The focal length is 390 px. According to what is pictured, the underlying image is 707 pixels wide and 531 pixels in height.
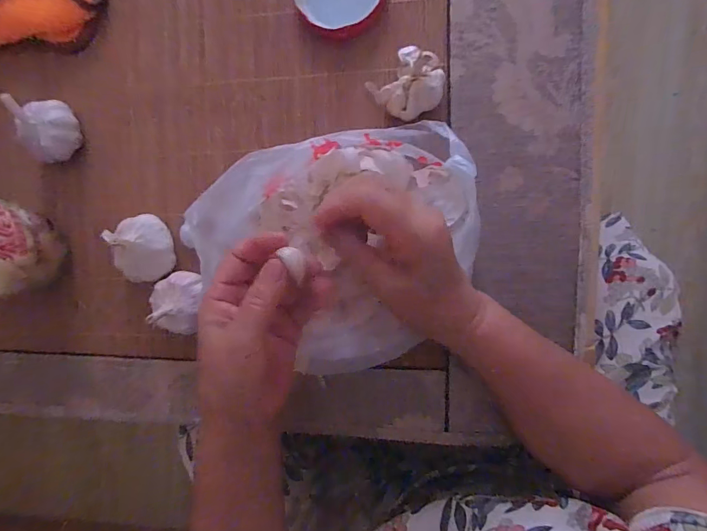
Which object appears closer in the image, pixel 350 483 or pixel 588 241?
pixel 588 241

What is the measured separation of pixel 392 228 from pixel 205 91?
26.1cm

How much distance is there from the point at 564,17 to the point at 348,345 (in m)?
0.320

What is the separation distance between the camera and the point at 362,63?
35.2 cm

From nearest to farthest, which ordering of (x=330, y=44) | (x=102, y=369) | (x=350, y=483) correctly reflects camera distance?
1. (x=330, y=44)
2. (x=102, y=369)
3. (x=350, y=483)

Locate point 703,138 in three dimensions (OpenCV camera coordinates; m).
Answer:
(0.660, -0.238, 0.725)

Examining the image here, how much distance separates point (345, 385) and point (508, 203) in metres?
0.218

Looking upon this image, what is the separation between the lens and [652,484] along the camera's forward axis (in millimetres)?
268

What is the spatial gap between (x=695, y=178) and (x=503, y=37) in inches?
26.32

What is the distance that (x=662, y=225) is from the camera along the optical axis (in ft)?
2.498

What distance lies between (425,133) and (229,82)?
0.642 ft

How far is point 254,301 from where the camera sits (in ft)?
0.827

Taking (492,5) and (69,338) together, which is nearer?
(492,5)

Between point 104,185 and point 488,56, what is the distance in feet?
1.245

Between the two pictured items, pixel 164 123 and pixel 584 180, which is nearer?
pixel 584 180

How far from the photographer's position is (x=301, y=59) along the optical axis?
0.363m

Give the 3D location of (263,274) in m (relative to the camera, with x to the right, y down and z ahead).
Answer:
(-0.058, 0.007, 0.255)

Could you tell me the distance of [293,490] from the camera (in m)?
0.435

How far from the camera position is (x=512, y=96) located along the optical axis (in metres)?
0.330

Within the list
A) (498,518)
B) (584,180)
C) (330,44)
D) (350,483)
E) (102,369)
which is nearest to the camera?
(498,518)

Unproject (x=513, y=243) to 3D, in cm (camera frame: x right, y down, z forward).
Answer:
(13.7, -1.8, 32.7)

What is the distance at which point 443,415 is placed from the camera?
13.37 inches

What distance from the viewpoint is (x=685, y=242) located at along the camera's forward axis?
747 millimetres
